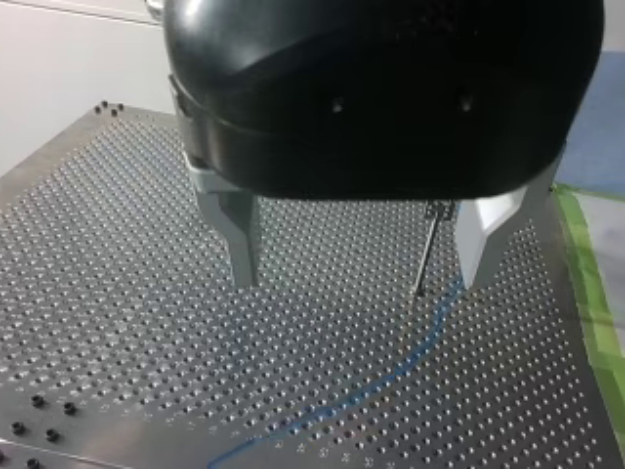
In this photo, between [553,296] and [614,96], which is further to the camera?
[614,96]

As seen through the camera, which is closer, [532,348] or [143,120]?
[532,348]

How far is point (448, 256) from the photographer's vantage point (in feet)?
2.628

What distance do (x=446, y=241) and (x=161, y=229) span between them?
0.390 metres

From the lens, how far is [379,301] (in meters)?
0.703

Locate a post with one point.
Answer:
(424,253)

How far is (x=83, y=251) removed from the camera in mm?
721

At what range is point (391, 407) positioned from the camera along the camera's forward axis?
0.568 m

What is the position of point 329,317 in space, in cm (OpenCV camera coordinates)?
(1.9, 9.4, 66.8)

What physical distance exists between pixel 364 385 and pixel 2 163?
5.069 feet

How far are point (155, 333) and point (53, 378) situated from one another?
105 millimetres

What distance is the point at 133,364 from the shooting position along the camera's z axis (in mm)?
576

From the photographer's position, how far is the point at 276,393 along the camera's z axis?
1.856ft

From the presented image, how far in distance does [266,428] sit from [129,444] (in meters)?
0.117

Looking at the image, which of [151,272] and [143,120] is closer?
[151,272]

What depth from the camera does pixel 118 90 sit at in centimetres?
157.6

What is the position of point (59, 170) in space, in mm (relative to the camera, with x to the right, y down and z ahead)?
(-369, -92, 875)

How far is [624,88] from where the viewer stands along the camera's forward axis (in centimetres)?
129.0
